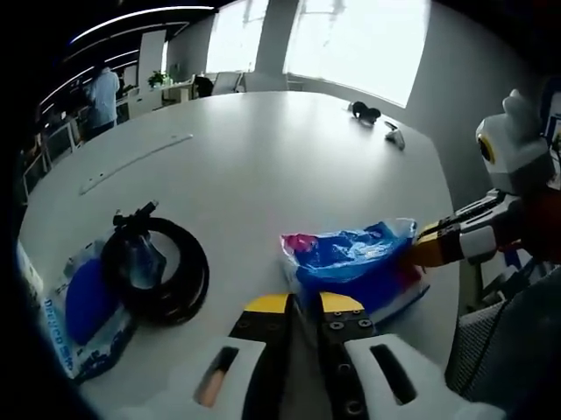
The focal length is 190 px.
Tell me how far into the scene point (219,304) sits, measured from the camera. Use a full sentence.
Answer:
Point (219,304) appears at a camera distance of 12.7 cm.
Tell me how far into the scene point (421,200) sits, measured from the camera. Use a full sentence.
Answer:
Point (421,200) appears at a camera distance of 30.6 cm.
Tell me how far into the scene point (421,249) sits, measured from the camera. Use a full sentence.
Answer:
Point (421,249) appears at a camera distance of 13.1 cm.
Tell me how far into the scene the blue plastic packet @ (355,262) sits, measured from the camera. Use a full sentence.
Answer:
The blue plastic packet @ (355,262) appears at a camera distance of 13.3 cm.
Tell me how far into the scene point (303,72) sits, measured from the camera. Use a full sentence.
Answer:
Point (303,72) appears at a camera distance of 197.2 cm.
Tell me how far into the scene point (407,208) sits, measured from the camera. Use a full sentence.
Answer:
Point (407,208) appears at a camera distance of 27.3 cm.
